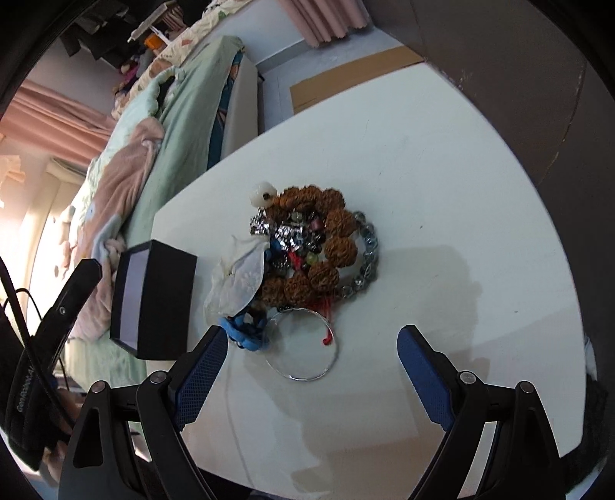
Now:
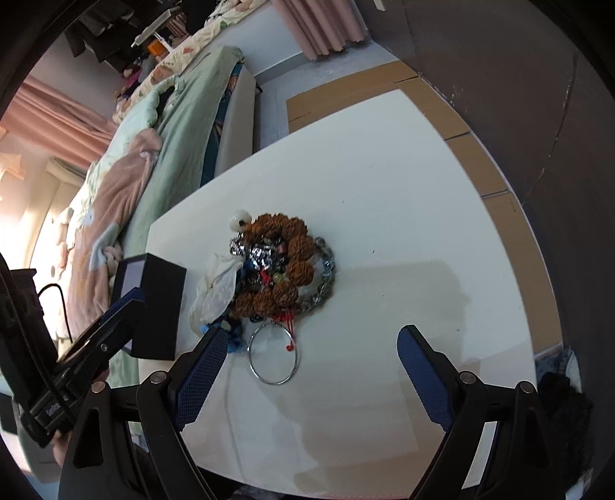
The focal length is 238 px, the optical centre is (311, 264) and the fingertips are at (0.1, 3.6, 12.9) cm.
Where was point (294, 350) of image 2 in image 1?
[334, 343]
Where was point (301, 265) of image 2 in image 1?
[343, 241]
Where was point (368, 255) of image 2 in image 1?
[416, 231]
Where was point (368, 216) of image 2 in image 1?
[412, 188]
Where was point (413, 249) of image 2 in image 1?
[464, 224]
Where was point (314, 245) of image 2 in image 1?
[355, 220]
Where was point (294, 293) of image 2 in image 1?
[336, 275]
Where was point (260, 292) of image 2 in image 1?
[290, 277]
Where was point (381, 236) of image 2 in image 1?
[428, 210]
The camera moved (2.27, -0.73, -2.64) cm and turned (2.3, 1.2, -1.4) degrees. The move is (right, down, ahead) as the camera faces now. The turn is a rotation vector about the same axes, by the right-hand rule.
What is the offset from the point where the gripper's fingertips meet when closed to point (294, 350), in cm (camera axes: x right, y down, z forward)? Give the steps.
In image 1: (334, 343)
Lens distortion: small
With the camera's turn undone = (334, 343) rotated by (-2.3, -1.2, 1.4) degrees = (327, 354)
Parallax in x = 327 - 294 = 33 px
Pixels from centre = 327 - 311 = 16 px
Depth = (focal length * move right - pixels from centre * move ahead) / parallax = (238 * 2.27 - 16 * (-2.64)) / 33 = (540.26 - (-42.24)) / 33 = 582.5 / 33 = 17.7 cm
Right of the camera ~ -1.3 cm
Down from the camera ~ 6.7 cm
Offset = (right, down, depth) - fingertips = (-1.3, 6.7, 17.7) - (0.1, 3.6, 12.9) = (-1.4, 3.1, 4.8) cm
Would closing now pinch that exact spot? no
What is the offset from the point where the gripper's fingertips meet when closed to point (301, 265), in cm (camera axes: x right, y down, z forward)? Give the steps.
In image 1: (343, 241)
Lens distortion: small
With the camera's turn undone = (343, 241) rotated by (-2.3, -1.2, 1.4) degrees = (338, 251)
Parallax in x = 338 - 301 = 37 px
Pixels from centre = 338 - 311 = 27 px
Depth = (focal length * move right - pixels from centre * move ahead) / parallax = (238 * 2.27 - 27 * (-2.64)) / 37 = (540.26 - (-71.28)) / 37 = 611.54 / 37 = 16.5 cm
Right of the camera = (x - centre x) * depth / focal length = (301 - 311) * 16.5 / 238 = -0.7 cm
Down from the camera = (y - centre y) * depth / focal length = (265 - 264) * 16.5 / 238 = 0.1 cm
Offset = (right, down, depth) - fingertips = (-0.7, 0.1, 16.5) - (0.1, 3.6, 12.9) = (-0.8, -3.5, 3.6) cm
Would closing now pinch that exact spot? no
